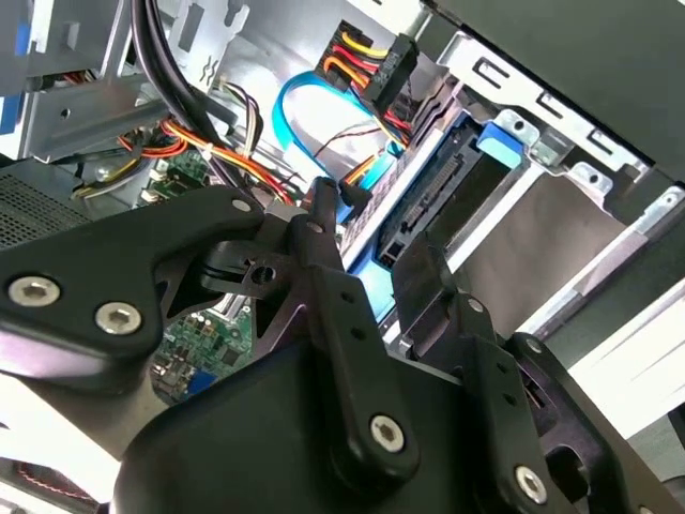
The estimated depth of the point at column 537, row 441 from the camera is 78 millimeters.
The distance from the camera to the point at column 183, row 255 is 90 millimeters.
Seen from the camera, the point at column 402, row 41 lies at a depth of 132 millimeters.
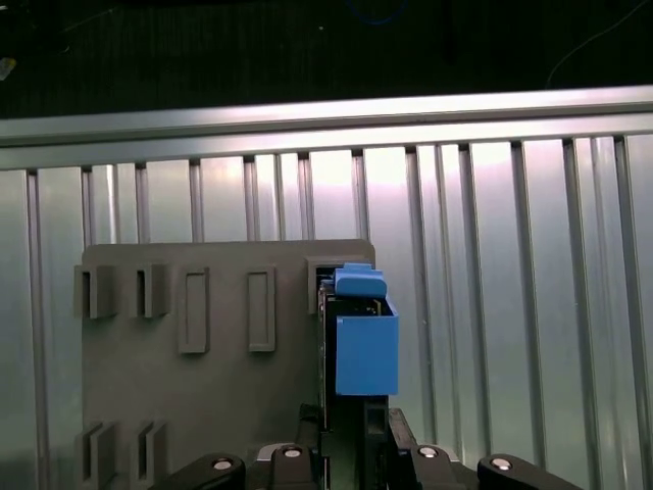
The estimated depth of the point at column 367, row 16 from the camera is 1109 millimeters.
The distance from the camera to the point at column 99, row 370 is 280 millimeters.
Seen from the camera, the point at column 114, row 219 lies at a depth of 290 millimeters.
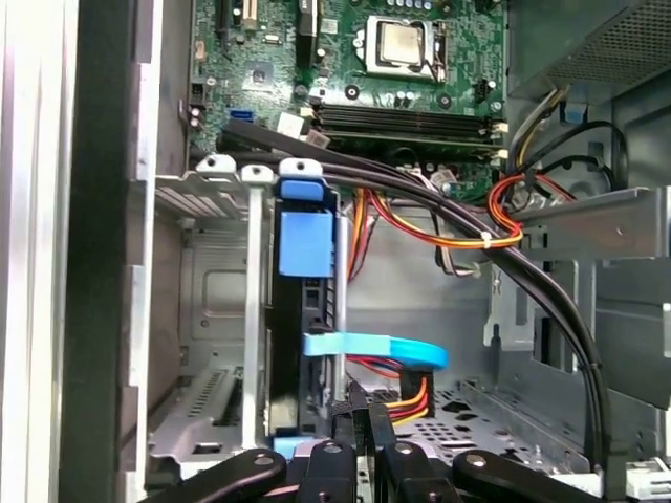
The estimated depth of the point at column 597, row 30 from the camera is 249 millimeters.
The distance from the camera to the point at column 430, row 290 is 340 millimeters.
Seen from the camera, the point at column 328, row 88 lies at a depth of 316 millimeters.
